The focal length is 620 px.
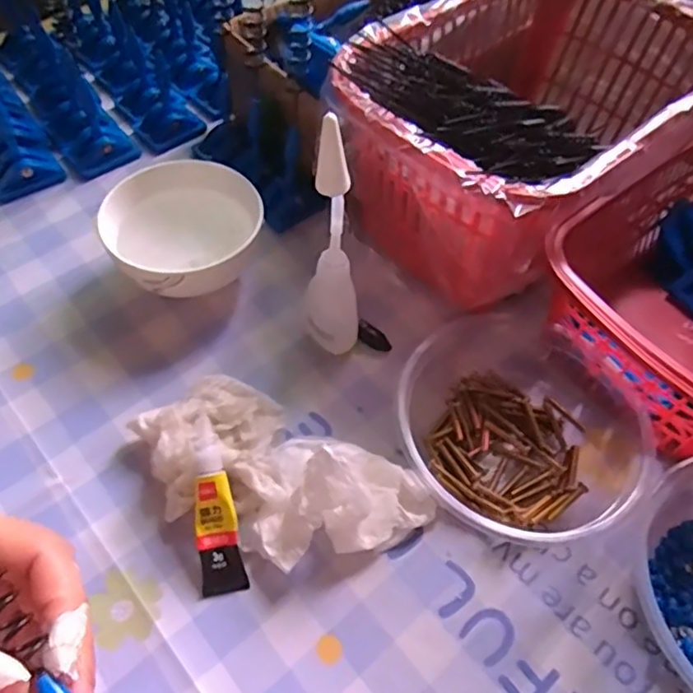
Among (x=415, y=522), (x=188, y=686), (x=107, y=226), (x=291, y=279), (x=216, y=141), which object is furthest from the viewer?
(x=216, y=141)

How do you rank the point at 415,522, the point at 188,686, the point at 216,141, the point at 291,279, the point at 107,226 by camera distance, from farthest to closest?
the point at 216,141 → the point at 291,279 → the point at 107,226 → the point at 415,522 → the point at 188,686

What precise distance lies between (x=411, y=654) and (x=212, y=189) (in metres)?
0.276

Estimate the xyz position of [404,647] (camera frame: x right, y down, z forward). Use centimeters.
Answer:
(2.5, 13.1, 26.9)

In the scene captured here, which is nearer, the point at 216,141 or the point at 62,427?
the point at 62,427

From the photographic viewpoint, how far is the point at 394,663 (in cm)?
26.5

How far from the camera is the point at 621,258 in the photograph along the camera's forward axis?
38.5cm

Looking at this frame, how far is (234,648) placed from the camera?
26.6 cm

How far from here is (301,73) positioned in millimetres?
353

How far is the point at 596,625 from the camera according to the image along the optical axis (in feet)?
0.911

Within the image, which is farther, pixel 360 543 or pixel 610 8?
pixel 610 8

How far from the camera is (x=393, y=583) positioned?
0.285 m

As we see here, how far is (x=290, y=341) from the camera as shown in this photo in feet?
1.170

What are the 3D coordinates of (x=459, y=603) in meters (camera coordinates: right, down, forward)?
(0.051, 0.116, 0.281)

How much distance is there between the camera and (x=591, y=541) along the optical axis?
0.977 ft

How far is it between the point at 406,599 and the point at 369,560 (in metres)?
0.023

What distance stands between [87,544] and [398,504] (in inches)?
5.70

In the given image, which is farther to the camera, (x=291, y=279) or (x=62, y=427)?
(x=291, y=279)

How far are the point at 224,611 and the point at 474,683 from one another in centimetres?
11.2

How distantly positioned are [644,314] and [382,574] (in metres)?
0.233

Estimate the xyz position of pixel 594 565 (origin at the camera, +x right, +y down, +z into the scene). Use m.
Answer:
(0.117, 0.103, 0.293)

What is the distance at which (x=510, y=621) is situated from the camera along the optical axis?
0.908 feet

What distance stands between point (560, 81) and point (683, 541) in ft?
1.071
